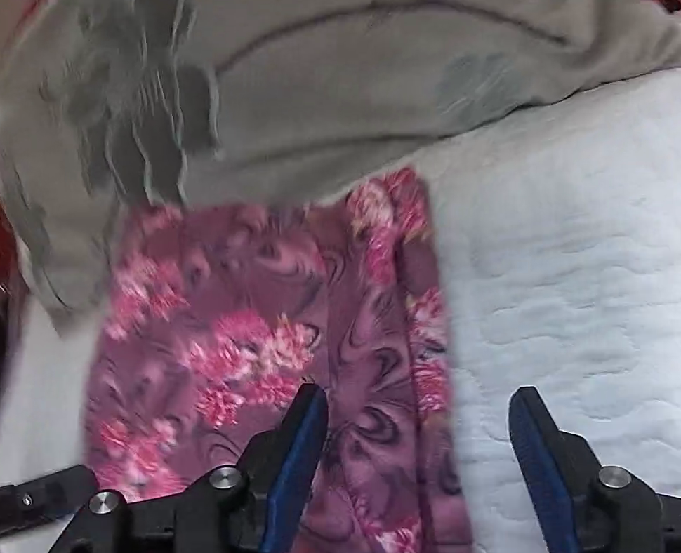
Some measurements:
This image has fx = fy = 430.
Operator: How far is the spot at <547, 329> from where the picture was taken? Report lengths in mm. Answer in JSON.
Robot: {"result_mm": 117}
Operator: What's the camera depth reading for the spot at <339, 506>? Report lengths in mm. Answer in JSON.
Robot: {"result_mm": 114}
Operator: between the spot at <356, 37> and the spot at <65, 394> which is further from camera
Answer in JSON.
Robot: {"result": "spot at <65, 394>"}
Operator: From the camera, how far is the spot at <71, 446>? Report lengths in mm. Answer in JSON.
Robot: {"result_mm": 239}
